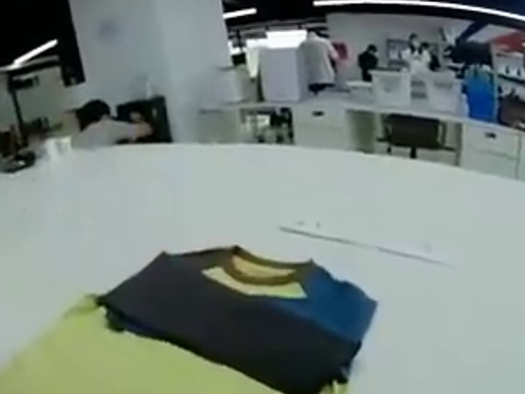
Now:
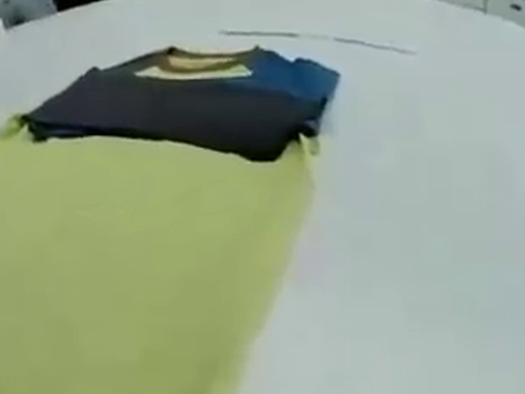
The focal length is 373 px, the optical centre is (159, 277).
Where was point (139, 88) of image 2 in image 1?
[206, 295]
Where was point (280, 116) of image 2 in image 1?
[321, 358]
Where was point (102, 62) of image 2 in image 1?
[171, 244]
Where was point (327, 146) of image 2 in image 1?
[354, 387]
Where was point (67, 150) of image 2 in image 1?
[138, 350]
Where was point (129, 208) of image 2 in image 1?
out of view
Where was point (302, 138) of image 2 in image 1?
[335, 384]
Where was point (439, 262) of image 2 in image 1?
out of view
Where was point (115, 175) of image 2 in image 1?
[181, 392]
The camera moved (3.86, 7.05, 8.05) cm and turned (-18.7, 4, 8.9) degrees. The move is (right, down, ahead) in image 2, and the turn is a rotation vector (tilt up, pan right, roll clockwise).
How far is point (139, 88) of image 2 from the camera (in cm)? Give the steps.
In image 1: (206, 295)
Lens distortion: too large to triangulate
Depth by eye ≈ 37.4 cm
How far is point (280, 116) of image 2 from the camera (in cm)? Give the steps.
In image 1: (321, 358)
Lens distortion: too large to triangulate
Depth by eye ≈ 26.1 cm
